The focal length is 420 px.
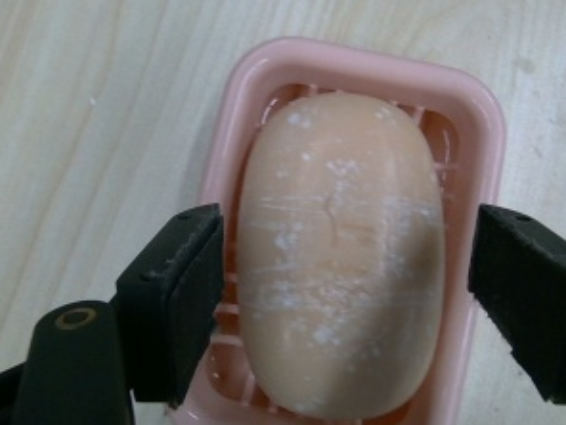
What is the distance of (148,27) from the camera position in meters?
0.16

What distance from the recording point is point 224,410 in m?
0.12

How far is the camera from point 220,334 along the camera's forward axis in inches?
5.34

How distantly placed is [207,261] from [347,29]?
11.4 centimetres

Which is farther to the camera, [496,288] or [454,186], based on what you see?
[454,186]

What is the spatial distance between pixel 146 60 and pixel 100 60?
0.02 meters

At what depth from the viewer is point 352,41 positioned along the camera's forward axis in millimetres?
156

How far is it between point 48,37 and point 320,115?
0.396 feet

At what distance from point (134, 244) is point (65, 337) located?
96mm

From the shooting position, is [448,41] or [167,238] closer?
[167,238]

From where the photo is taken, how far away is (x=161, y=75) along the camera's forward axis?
160 millimetres

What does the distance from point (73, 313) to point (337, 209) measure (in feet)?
0.20

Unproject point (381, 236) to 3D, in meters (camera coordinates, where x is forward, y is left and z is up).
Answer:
(0.104, -0.025, -0.006)

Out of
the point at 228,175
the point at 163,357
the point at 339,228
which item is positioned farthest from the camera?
the point at 228,175

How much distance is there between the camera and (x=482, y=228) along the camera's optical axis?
89mm

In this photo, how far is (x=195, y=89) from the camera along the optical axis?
15.9 centimetres

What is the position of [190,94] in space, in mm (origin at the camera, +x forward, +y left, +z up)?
(159, 35, 44)

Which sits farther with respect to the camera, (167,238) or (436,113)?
(436,113)

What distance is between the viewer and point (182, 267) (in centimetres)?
7.5

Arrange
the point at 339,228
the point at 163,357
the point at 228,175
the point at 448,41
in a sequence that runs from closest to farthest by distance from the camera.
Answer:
the point at 163,357
the point at 339,228
the point at 228,175
the point at 448,41

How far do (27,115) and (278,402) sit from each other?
0.14 meters

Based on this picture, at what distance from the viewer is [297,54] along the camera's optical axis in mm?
125

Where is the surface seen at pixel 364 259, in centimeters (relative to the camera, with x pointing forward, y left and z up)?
(10.4, -2.1, -1.2)
